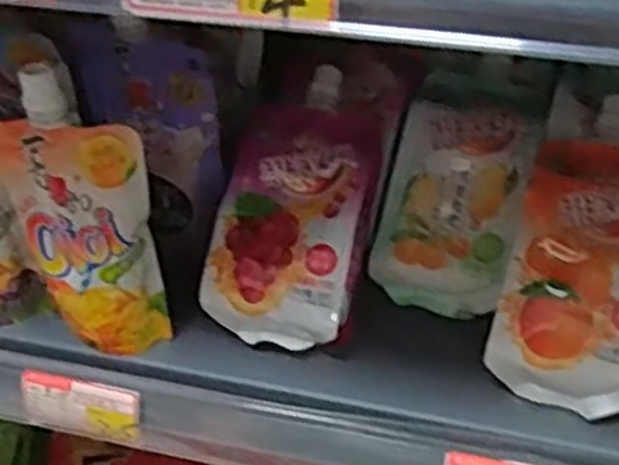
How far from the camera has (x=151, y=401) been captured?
51.2 centimetres

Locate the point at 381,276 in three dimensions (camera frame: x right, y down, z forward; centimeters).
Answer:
(4.2, 2.5, 52.3)

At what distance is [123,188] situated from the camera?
44.9 centimetres

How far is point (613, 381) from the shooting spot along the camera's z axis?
44.6 centimetres

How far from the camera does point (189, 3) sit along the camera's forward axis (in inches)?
11.53

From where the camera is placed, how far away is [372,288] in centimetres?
52.4

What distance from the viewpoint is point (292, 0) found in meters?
0.28

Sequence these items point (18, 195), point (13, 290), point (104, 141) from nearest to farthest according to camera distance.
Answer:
point (104, 141)
point (18, 195)
point (13, 290)

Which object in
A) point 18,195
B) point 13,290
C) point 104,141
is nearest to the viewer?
point 104,141

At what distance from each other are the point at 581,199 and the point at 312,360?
0.17m

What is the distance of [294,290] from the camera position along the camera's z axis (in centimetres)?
48.4

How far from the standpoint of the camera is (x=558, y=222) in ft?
1.53

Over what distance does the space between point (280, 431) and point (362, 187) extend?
0.14 meters

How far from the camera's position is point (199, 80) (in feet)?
1.61

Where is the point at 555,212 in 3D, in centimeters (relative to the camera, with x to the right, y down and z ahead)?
(12.8, -1.1, 46.9)

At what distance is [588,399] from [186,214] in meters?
0.25

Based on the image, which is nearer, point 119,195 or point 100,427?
point 119,195

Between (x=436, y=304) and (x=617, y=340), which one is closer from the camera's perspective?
(x=617, y=340)

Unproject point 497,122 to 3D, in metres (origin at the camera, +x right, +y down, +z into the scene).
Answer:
(0.108, -0.063, 0.520)

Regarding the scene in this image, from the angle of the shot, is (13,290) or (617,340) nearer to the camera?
(617,340)

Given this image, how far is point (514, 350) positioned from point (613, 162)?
116 mm

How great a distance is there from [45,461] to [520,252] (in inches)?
21.86

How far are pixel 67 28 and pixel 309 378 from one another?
0.790 feet
